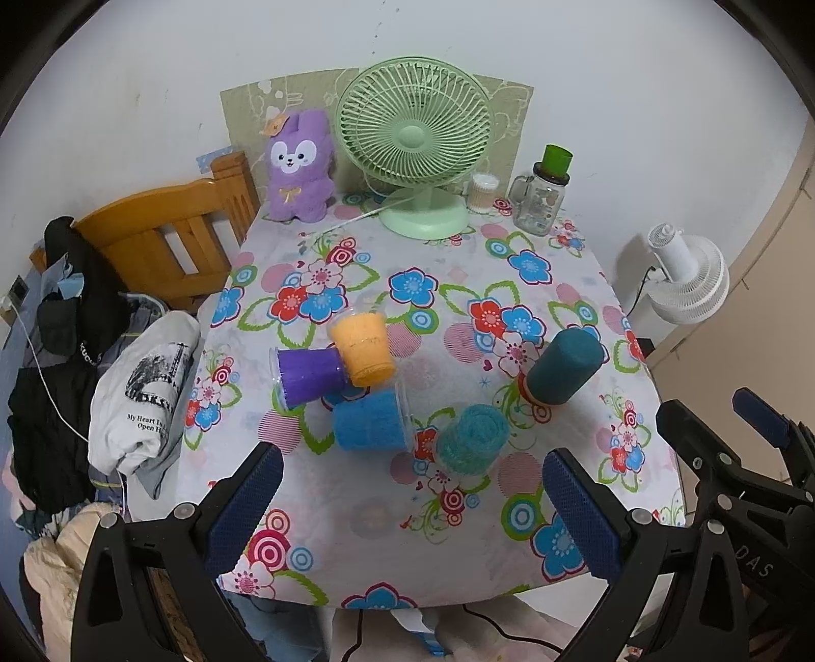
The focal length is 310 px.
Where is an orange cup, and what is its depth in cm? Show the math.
Position in the image: (363, 349)
Endpoints: (340, 355), (389, 344)
Size in the image = sqrt((389 - 340)**2 + (355 - 344)**2) = 50 px
True size ~ 5.8 cm
Distance from the camera = focal length * true size / size in the image = 310 * 5.8 / 50 = 36.0 cm
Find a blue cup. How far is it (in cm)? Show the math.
Position in the image: (370, 422)
Endpoints: (361, 398), (374, 451)
Size in the image = sqrt((374 - 361)**2 + (451 - 398)**2) = 55 px
True size ~ 5.6 cm
Distance from the camera = focal length * true size / size in the image = 310 * 5.6 / 55 = 31.6 cm
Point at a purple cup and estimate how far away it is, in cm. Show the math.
Position in the image: (311, 377)
Endpoints: (308, 348), (317, 399)
Size in the image = sqrt((317 - 308)**2 + (399 - 348)**2) = 52 px
True size ~ 5.7 cm
Distance from the camera = focal length * true size / size in the image = 310 * 5.7 / 52 = 34.0 cm
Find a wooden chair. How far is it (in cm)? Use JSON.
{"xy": [163, 239], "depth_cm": 59.2}
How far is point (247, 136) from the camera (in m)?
0.45
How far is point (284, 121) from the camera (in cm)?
41.5
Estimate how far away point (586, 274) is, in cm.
52.1
